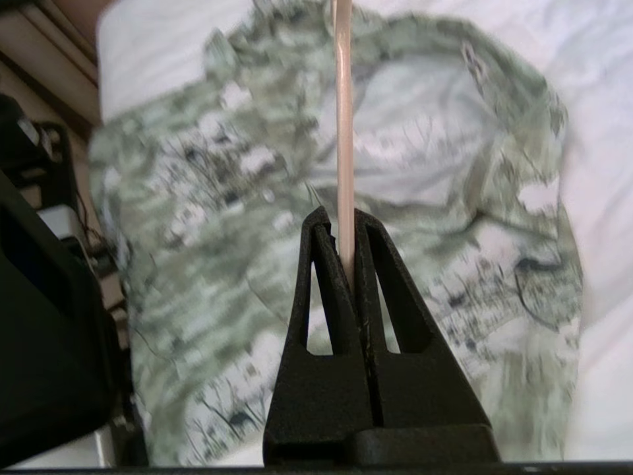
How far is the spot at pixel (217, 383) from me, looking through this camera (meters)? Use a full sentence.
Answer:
From where the picture was taken, the spot at pixel (217, 383) is about 0.371 meters away.
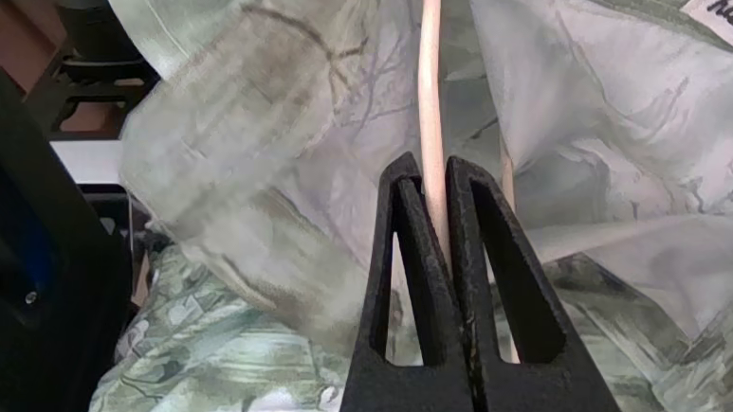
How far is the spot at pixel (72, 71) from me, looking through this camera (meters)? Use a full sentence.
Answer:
From where the picture was taken, the spot at pixel (72, 71) is about 0.599 meters away.
